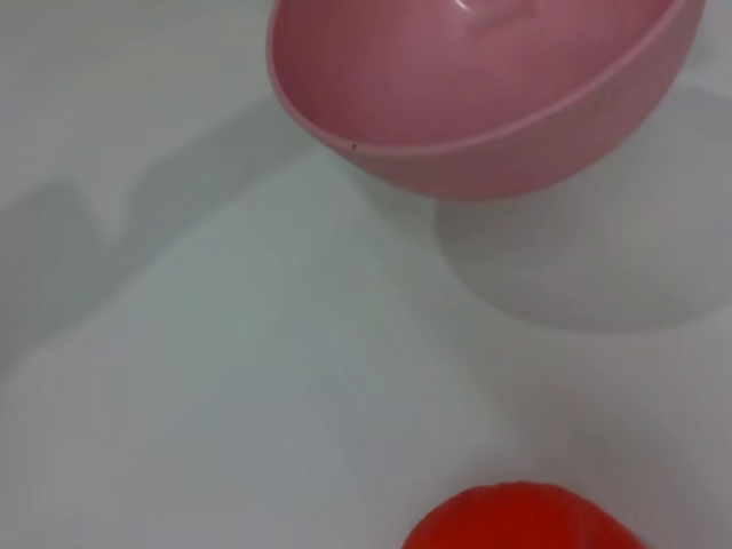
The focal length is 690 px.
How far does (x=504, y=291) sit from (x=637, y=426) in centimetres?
8.5

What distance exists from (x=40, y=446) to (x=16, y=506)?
2.9 centimetres

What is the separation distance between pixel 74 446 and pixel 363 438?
5.51 inches

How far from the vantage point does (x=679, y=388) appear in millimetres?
287

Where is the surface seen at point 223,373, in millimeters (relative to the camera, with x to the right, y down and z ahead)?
(-73, 48, 339)

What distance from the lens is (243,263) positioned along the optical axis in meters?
0.376

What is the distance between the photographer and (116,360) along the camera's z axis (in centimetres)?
35.8

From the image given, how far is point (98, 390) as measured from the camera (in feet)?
1.143

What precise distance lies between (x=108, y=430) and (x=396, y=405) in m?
0.140

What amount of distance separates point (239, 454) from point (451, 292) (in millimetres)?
124

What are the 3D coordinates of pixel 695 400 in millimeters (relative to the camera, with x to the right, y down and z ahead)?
(130, 51, 283)

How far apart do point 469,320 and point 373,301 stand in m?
0.049

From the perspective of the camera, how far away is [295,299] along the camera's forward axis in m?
0.355

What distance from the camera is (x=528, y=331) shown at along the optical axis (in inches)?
12.45

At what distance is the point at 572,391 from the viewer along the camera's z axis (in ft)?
0.966

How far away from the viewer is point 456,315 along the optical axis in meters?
0.328

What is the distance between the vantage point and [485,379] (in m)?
0.306

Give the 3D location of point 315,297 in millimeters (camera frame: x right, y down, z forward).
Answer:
(-30, 11, 352)
